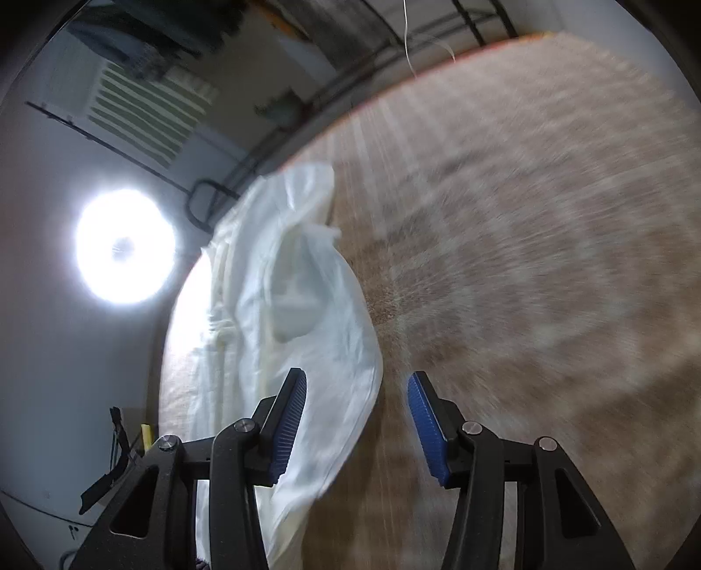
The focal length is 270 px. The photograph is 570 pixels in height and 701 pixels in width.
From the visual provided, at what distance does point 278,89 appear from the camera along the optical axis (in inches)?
42.55

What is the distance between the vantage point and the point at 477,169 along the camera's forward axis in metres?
0.209

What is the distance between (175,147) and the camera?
2.912ft

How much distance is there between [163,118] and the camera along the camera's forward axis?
29.47 inches

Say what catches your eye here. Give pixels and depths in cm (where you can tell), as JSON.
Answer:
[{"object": "bright round lamp", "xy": [125, 248], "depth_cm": 53.5}, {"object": "black metal rack", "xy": [394, 57]}]

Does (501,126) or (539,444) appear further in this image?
(501,126)

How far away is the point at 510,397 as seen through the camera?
139 millimetres

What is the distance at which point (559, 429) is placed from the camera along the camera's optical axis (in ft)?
0.366

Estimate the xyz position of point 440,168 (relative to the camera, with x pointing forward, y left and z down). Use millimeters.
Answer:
(238, -91, -138)

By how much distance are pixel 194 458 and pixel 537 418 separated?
0.565ft

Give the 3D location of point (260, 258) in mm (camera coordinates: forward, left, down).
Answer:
(364, 127, -66)

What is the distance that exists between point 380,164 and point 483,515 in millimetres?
336

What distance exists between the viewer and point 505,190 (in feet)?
0.610

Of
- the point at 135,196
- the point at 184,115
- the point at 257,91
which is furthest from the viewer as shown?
the point at 257,91

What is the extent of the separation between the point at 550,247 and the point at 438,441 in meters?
0.161

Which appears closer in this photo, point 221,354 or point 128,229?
point 221,354

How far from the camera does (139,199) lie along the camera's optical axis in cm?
52.9

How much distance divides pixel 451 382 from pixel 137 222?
798 millimetres
